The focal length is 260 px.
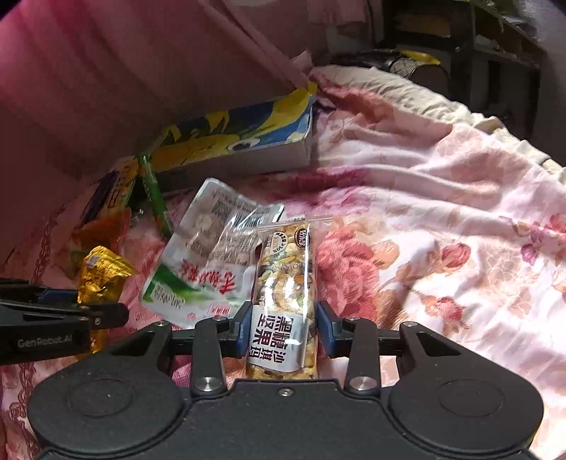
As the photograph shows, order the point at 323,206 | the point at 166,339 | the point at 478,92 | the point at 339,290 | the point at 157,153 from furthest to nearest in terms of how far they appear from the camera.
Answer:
the point at 478,92 → the point at 157,153 → the point at 323,206 → the point at 339,290 → the point at 166,339

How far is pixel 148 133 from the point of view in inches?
20.52

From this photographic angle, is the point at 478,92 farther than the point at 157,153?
Yes

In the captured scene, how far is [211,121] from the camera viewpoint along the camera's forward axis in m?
0.497

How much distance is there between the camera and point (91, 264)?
0.574 ft

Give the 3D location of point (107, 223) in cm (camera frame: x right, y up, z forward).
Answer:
(-20.5, 2.4, 25.3)

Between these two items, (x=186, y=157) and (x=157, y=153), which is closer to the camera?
(x=186, y=157)

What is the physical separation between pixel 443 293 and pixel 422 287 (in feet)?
0.059

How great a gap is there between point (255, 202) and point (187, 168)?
0.104 meters

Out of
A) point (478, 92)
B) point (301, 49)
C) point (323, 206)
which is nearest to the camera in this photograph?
point (323, 206)

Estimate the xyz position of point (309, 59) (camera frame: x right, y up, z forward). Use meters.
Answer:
(0.052, 0.416, 0.490)

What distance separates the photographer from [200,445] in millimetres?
37

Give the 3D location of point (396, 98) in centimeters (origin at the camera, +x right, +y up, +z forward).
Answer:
(17.4, 23.1, 34.8)

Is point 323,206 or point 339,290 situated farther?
point 323,206

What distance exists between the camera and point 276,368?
0.349 ft

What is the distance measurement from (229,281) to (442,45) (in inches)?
31.42

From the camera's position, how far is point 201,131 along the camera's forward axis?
497mm

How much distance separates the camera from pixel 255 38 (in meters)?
0.414

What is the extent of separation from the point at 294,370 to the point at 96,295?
6.33 inches

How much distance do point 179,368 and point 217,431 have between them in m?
0.156

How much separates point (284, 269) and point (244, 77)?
51.6cm

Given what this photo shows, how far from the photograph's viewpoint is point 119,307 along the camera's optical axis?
157mm

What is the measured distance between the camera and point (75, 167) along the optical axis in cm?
46.0
